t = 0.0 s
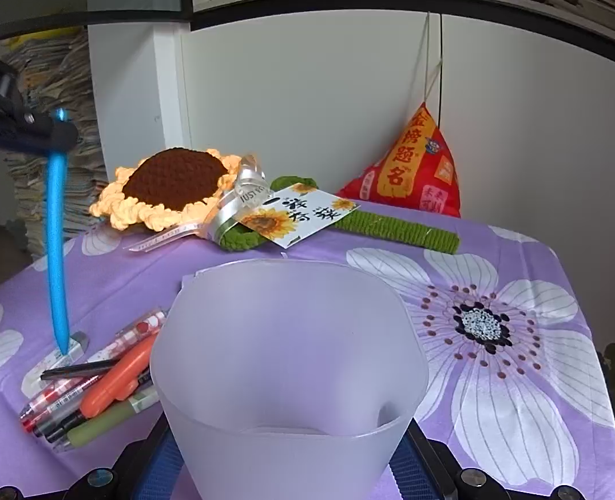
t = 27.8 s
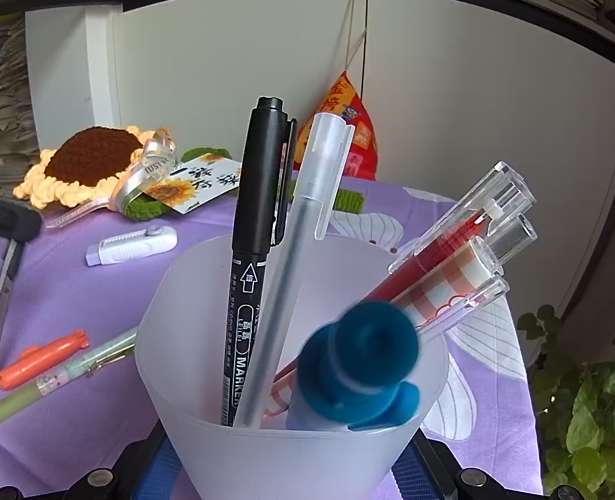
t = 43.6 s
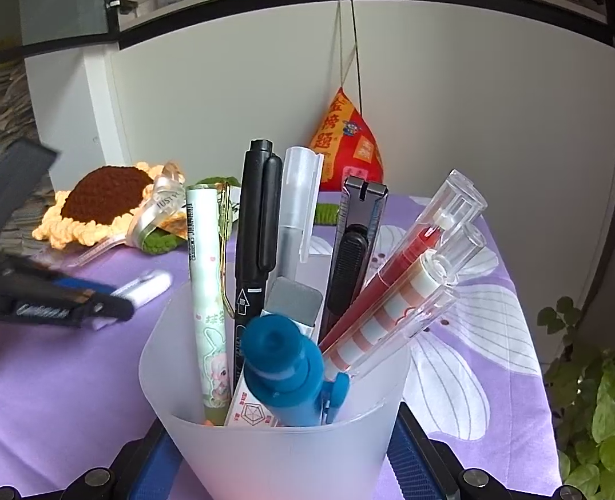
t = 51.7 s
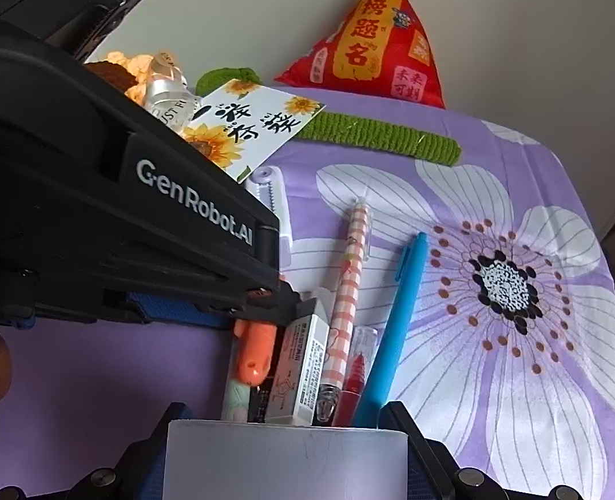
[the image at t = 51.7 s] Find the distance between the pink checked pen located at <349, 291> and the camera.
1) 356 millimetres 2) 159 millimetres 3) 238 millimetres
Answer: 2
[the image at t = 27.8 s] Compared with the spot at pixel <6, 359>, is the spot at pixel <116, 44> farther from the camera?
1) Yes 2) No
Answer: 1
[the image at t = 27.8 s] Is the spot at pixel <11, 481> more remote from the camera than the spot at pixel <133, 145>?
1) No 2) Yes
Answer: 1
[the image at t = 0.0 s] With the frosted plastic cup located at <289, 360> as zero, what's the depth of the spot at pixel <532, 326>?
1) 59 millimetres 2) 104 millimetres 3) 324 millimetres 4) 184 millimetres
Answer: 2
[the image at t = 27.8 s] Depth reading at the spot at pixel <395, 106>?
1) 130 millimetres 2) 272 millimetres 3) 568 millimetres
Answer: 3
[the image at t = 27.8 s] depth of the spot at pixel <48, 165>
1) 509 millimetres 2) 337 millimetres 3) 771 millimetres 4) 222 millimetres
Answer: 2
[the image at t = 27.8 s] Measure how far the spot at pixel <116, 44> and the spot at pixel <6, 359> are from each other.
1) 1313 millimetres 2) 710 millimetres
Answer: 2
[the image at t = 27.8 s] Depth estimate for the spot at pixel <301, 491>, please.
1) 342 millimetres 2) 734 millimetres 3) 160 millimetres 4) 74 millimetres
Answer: 4
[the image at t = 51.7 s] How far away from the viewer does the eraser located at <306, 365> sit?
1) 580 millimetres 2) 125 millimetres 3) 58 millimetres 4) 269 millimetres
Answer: 2
